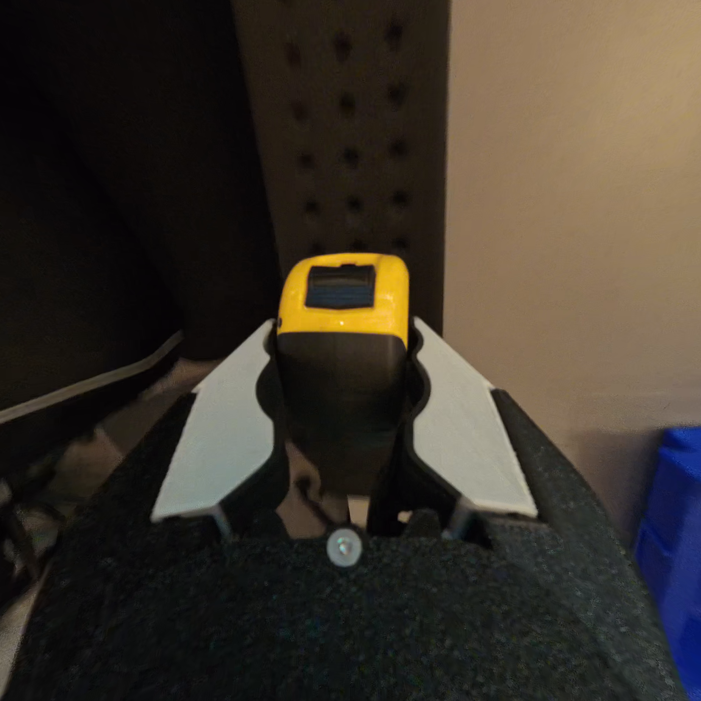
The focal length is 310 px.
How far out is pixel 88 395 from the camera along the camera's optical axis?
1.186ft

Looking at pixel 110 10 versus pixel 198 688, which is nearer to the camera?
pixel 198 688

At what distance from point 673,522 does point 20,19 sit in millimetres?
686

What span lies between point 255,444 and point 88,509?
0.111ft

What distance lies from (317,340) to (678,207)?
0.658 feet

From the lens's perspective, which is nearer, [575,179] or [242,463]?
[242,463]

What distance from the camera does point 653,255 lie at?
170 mm

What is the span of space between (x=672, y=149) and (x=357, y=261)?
169 mm

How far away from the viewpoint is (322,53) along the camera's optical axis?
0.146m

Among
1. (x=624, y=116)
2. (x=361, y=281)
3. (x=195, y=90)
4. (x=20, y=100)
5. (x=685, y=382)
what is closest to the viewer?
(x=361, y=281)

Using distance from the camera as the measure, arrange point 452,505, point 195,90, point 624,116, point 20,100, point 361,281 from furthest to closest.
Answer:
point 20,100 → point 195,90 → point 624,116 → point 361,281 → point 452,505

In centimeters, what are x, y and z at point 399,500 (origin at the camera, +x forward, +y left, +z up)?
(16.5, -2.6, -8.2)

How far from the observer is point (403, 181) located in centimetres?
16.1

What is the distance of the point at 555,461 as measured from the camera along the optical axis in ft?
0.232

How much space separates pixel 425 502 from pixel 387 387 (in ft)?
0.151

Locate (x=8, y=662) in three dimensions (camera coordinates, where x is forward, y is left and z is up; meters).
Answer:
(1.360, 1.561, -1.424)

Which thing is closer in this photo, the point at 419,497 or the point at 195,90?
the point at 419,497

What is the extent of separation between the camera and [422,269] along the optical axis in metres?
0.178

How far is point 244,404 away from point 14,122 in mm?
507

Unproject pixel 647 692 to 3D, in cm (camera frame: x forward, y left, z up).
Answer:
(4.0, -3.9, -4.5)

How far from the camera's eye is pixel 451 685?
0.038 meters

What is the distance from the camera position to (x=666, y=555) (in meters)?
0.181

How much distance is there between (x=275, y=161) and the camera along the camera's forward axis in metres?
0.168
